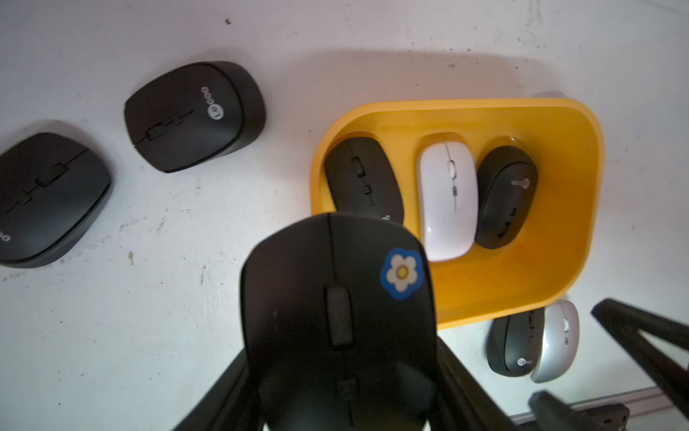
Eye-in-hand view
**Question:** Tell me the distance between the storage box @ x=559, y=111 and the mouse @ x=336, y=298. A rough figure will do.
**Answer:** 24 centimetres

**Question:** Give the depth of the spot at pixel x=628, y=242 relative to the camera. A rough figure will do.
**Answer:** 31 centimetres

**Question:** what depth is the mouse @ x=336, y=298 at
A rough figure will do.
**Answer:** 7 centimetres

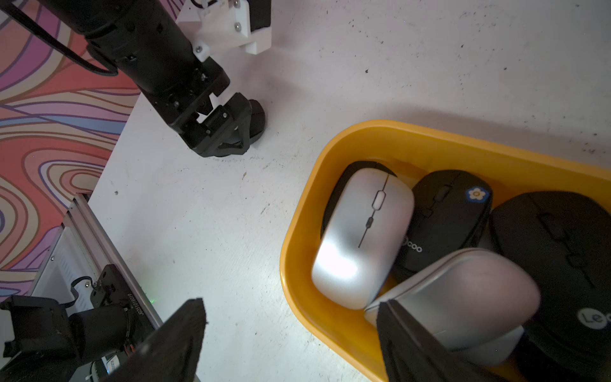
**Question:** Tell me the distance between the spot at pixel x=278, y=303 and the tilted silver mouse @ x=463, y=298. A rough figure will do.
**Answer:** 18 centimetres

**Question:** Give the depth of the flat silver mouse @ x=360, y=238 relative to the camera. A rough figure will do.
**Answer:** 17 centimetres

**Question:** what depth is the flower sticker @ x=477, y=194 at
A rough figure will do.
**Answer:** 15 centimetres

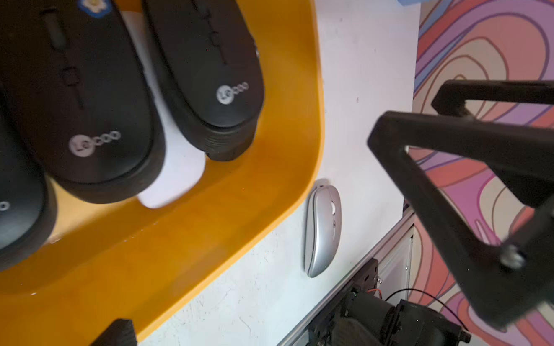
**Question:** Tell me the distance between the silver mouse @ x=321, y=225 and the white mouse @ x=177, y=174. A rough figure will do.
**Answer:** 20 centimetres

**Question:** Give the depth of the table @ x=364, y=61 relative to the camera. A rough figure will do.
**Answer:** 39 centimetres

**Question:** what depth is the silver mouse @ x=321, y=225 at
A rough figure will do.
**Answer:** 33 centimetres

